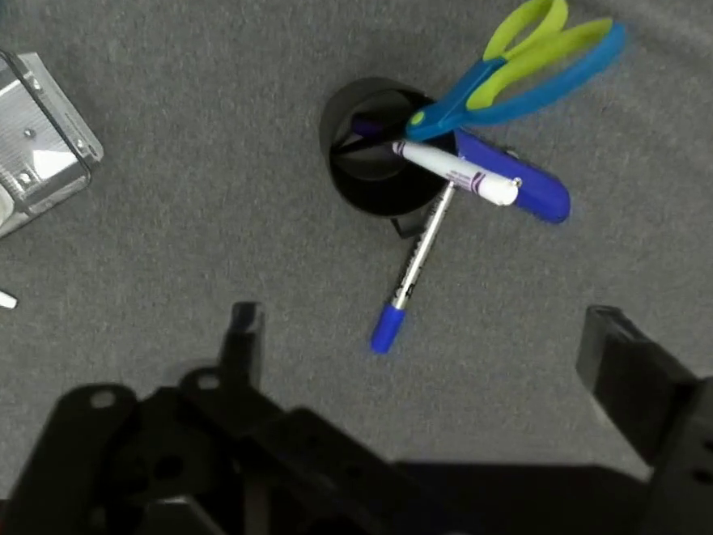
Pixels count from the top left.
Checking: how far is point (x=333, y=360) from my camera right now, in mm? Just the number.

546

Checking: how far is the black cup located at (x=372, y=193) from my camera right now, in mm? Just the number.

425

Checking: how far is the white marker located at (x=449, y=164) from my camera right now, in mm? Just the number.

357

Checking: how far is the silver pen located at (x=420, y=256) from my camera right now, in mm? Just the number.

501

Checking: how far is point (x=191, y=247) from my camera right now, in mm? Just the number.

488

